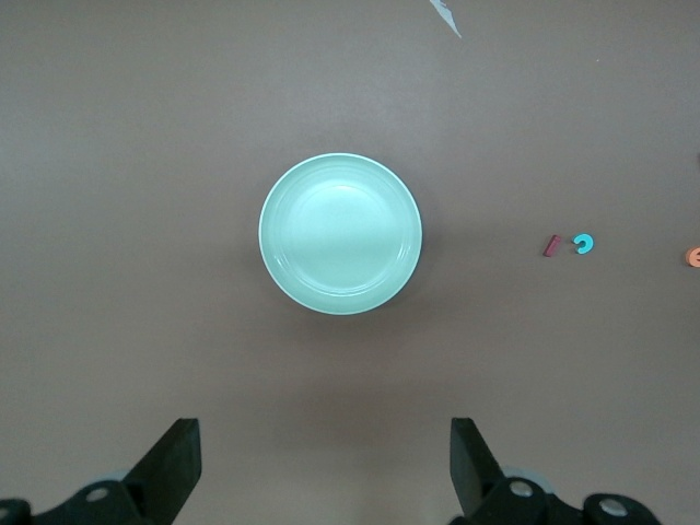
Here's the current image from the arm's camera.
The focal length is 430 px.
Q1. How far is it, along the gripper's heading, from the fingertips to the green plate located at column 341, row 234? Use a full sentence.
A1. In the pointing direction, the distance still to close between the jaws and the green plate located at column 341, row 234 is 377 mm.

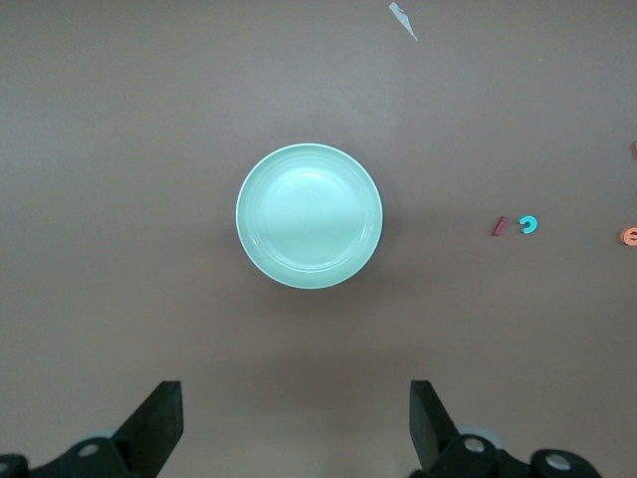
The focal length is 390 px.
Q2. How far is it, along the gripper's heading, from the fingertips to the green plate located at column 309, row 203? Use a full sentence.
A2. In the pointing direction, the distance still to close between the jaws and the green plate located at column 309, row 203 is 380 mm.

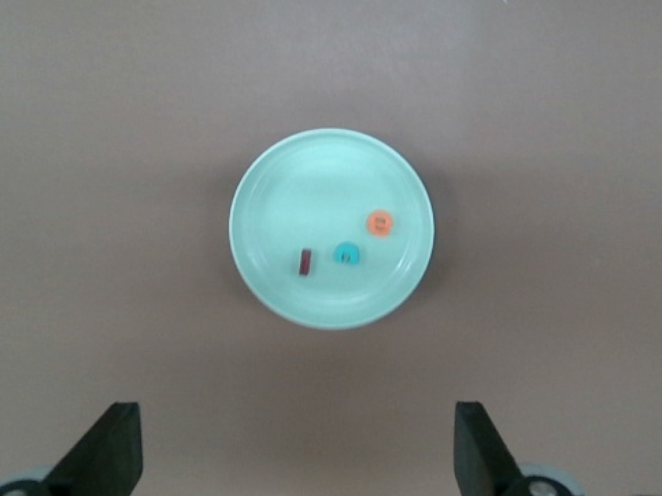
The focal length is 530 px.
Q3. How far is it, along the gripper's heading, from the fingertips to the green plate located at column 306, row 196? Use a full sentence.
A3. In the pointing direction, the distance still to close between the jaws and the green plate located at column 306, row 196 is 368 mm.

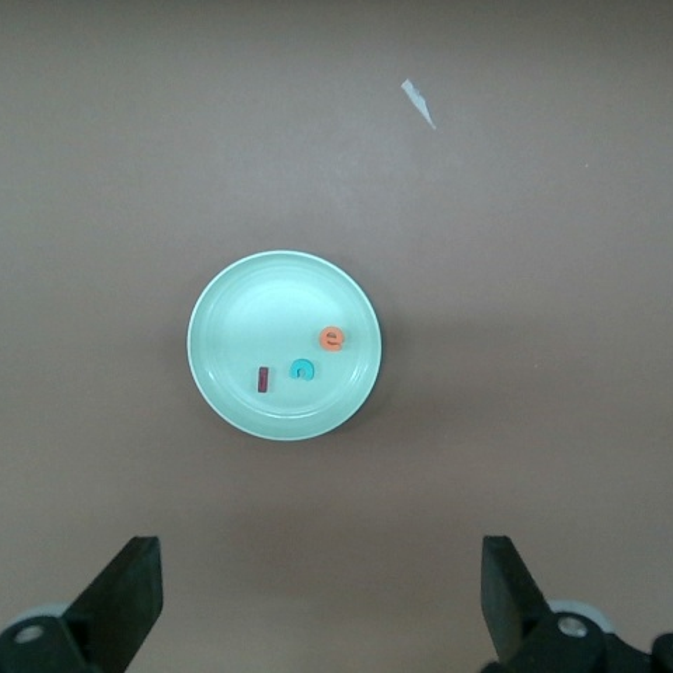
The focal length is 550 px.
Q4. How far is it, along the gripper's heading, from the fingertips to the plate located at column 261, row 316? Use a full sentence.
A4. In the pointing direction, the distance still to close between the jaws and the plate located at column 261, row 316 is 413 mm.

